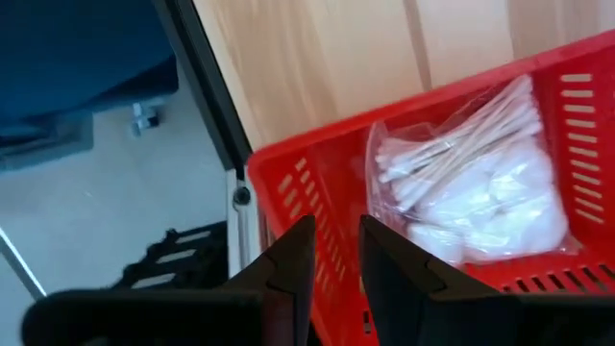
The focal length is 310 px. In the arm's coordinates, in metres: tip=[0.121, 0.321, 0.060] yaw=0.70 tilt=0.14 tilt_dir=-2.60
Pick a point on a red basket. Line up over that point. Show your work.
Red basket: pixel (317, 192)
Where the gripper would land: (343, 168)
Offset right in the image: about -0.013 m
Offset up in the image: about -0.011 m
Image right, in the arm's axes = (cos(yaw), sin(yaw)) = (cos(0.70), sin(0.70)) = (0.765, 0.644)
Image up, in the arm's axes = (-sin(yaw), cos(yaw)) = (-0.644, 0.765)
Move = offset right * image right + offset up * image up = -0.013 * (0.765, 0.644) + (-0.011) * (-0.644, 0.765) = (-0.003, -0.017) m
Goal = tip + move = (0.121, 0.321) + (-0.003, -0.017) = (0.118, 0.304) m
Distance to move = sqrt((-0.003)^2 + (-0.017)^2) = 0.017 m
Already lined up (within 0.02 m)? 0.017 < 0.02, so yes
